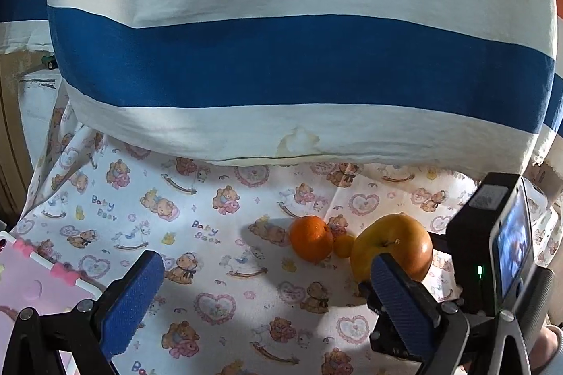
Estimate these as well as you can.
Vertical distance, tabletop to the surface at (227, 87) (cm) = 16
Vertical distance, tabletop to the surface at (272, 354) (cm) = 0
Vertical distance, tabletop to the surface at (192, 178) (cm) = 5
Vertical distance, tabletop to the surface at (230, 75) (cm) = 17
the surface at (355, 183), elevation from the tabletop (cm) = 8
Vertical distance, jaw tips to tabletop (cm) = 11
